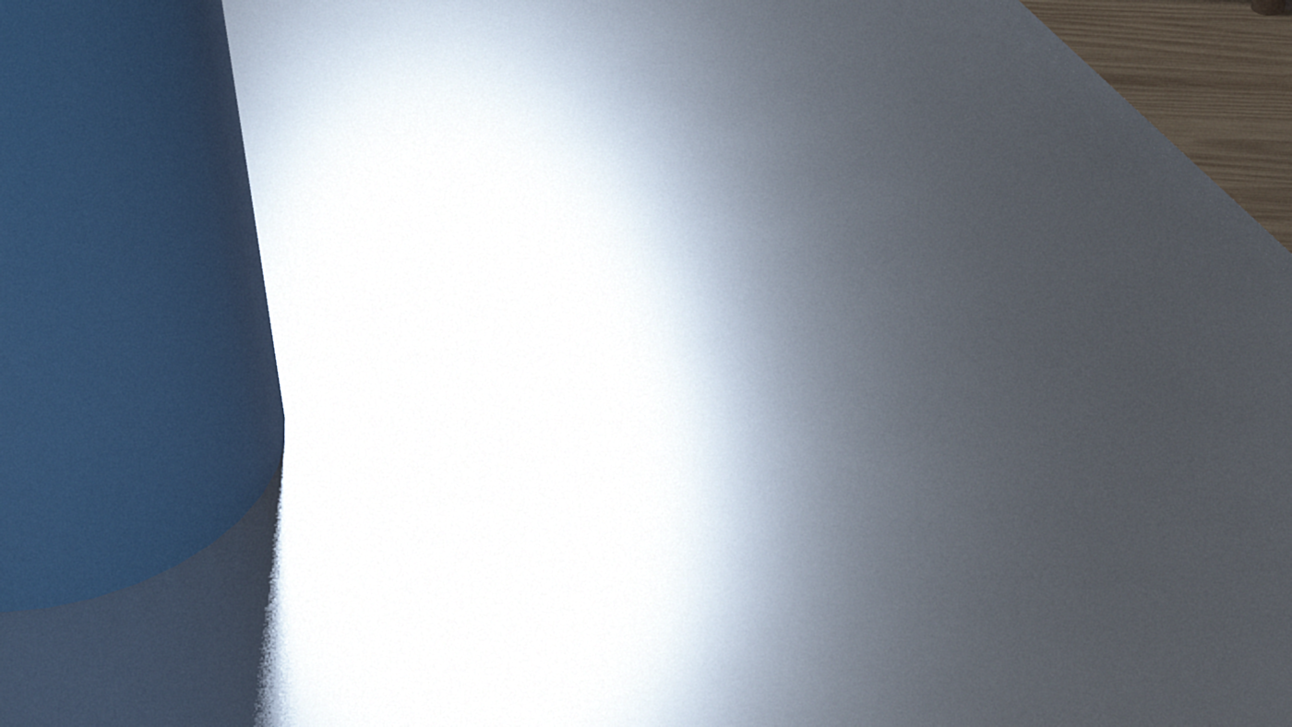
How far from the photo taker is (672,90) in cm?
43.8

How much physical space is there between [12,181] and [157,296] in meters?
0.030

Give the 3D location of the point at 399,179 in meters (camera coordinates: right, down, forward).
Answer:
(-0.046, -0.034, 0.414)

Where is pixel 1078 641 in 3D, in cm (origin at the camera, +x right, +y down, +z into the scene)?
(6.1, 3.9, 31.1)

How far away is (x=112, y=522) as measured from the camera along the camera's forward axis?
0.317 metres

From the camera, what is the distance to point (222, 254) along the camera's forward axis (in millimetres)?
315

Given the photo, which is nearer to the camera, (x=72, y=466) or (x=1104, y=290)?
(x=72, y=466)

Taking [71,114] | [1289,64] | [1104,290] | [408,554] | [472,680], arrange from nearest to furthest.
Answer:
1. [71,114]
2. [472,680]
3. [408,554]
4. [1104,290]
5. [1289,64]

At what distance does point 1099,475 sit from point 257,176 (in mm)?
170

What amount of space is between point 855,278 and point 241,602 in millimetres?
124

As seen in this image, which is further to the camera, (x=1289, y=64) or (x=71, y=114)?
(x=1289, y=64)

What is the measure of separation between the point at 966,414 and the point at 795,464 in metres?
0.030

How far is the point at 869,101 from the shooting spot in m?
0.433

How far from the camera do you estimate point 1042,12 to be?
1.890m

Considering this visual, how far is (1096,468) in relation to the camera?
34.2cm

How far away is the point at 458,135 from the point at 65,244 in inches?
5.71

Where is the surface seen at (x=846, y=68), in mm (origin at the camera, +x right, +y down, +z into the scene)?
(40, -59, 444)

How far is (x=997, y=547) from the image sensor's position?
0.327m

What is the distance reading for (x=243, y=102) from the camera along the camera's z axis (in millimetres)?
438

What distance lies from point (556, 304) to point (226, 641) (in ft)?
0.305

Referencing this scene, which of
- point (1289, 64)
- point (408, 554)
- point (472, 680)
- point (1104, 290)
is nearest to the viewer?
point (472, 680)

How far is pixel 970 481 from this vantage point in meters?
0.340

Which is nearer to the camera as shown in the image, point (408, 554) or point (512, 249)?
point (408, 554)
